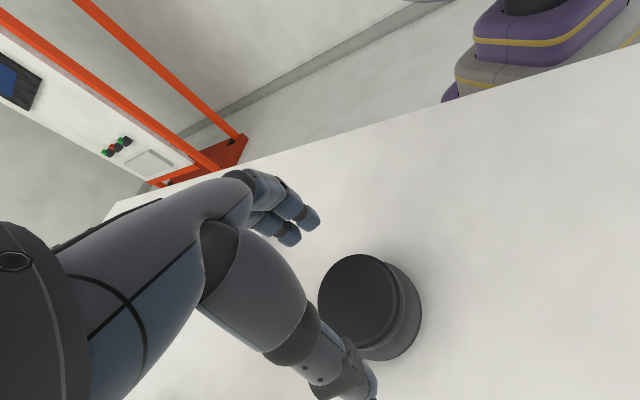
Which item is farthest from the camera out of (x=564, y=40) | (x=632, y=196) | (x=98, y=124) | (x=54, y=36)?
(x=54, y=36)

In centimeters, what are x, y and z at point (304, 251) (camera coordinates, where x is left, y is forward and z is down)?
(1.8, 27.6, 5.9)

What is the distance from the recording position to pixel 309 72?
250.8 centimetres

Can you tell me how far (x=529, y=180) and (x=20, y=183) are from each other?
4341 mm

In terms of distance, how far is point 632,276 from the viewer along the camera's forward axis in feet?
0.442

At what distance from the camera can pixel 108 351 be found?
4.1 centimetres

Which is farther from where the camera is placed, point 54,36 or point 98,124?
point 54,36

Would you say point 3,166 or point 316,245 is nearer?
point 316,245

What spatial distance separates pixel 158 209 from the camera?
0.210ft

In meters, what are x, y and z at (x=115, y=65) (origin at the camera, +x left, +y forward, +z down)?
(2.573, 3.028, -1.692)

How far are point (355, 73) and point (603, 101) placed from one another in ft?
6.815

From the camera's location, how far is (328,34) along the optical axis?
2.168m

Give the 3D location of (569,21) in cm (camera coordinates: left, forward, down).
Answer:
(-42.4, 40.9, -30.3)

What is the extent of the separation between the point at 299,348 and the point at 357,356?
0.119 feet

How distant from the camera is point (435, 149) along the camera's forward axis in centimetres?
25.0

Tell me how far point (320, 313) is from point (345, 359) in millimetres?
95

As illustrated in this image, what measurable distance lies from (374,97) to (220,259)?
1.835m

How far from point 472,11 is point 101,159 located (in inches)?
173.61

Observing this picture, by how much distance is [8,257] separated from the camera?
33 mm

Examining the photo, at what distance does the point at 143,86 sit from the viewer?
3.239 metres

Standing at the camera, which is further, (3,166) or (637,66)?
(3,166)

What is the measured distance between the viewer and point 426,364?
16.4 cm

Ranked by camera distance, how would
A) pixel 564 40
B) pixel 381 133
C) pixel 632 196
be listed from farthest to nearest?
pixel 564 40
pixel 381 133
pixel 632 196
